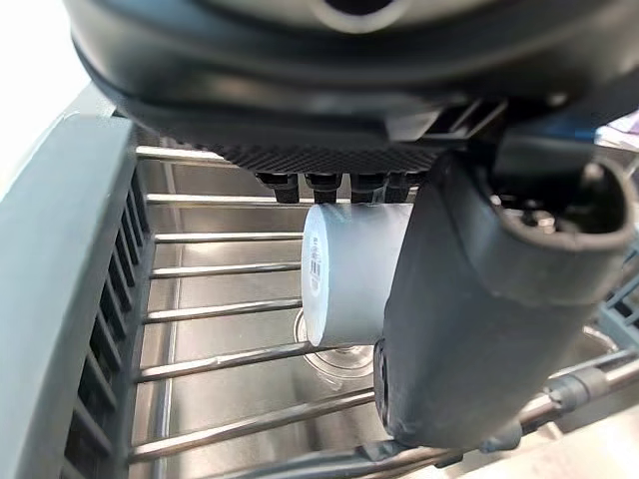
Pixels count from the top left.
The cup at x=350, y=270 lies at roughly 4 inches from the camera.
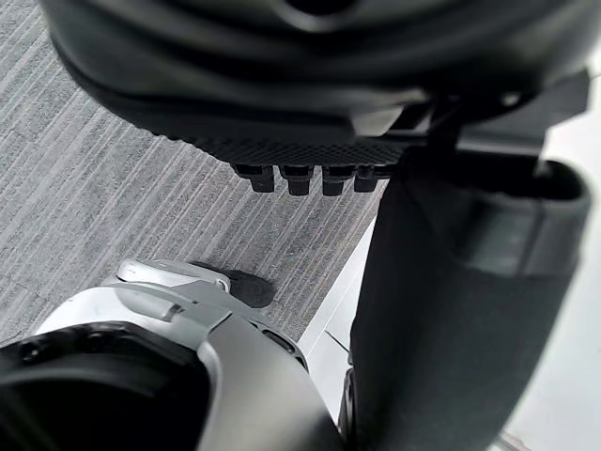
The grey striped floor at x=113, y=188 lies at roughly 22 inches from the camera.
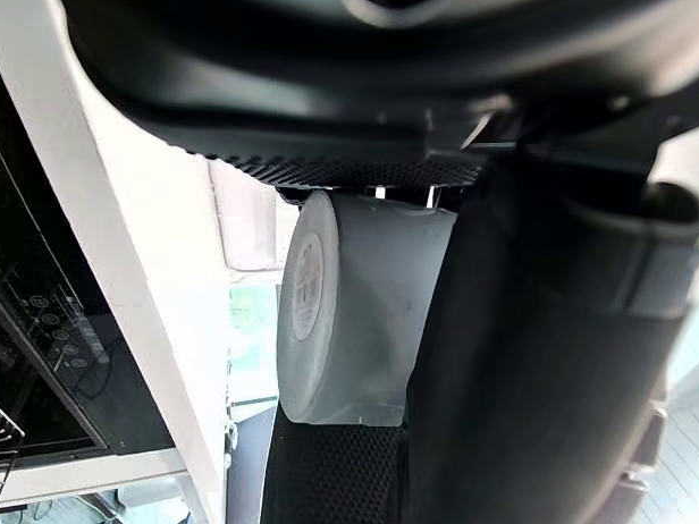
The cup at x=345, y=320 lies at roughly 3 inches from the camera.
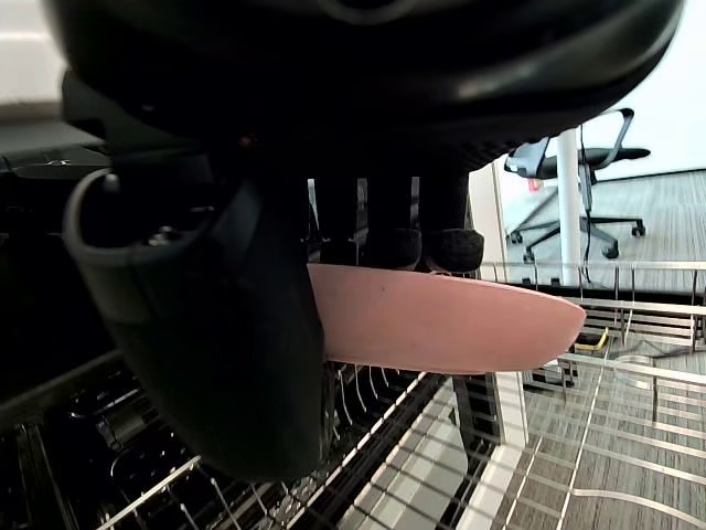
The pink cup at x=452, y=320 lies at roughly 4 inches from the camera.
